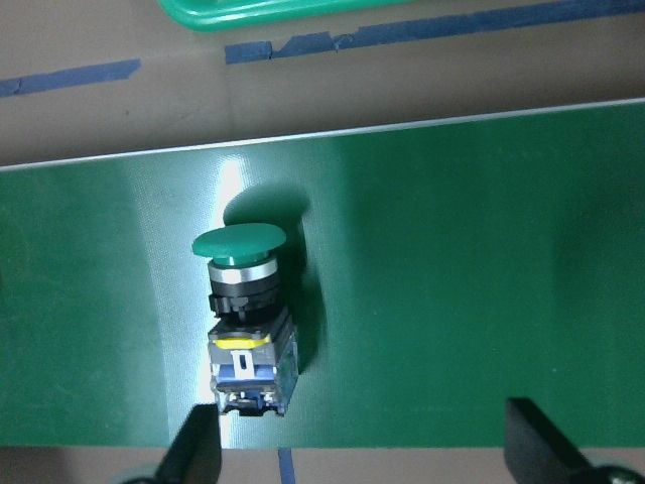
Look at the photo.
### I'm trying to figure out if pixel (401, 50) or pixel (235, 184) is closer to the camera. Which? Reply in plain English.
Pixel (235, 184) sits closer.

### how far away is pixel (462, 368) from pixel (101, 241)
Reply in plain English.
That's roughly 176 millimeters.

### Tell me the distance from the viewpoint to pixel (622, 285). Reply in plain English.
About 190 millimeters.

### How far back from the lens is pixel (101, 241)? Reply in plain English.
That's 220 millimeters.

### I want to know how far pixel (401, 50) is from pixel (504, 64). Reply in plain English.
It comes to 53 millimeters.

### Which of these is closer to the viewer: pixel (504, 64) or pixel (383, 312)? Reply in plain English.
pixel (383, 312)

